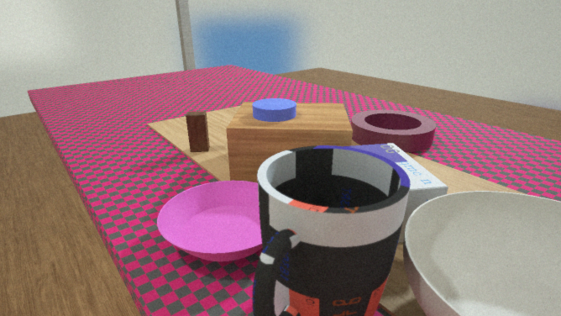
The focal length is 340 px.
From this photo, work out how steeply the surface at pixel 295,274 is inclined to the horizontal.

87°

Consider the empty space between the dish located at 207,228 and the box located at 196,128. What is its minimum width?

13.1 cm

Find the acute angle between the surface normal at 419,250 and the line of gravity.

53°

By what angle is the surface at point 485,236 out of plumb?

42°

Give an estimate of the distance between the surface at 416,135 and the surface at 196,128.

27.8 cm

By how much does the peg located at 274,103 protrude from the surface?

1.3 cm

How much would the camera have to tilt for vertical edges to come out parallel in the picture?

24°

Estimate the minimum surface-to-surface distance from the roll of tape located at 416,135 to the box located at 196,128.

19.9 cm

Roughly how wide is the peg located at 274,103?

4.8 cm

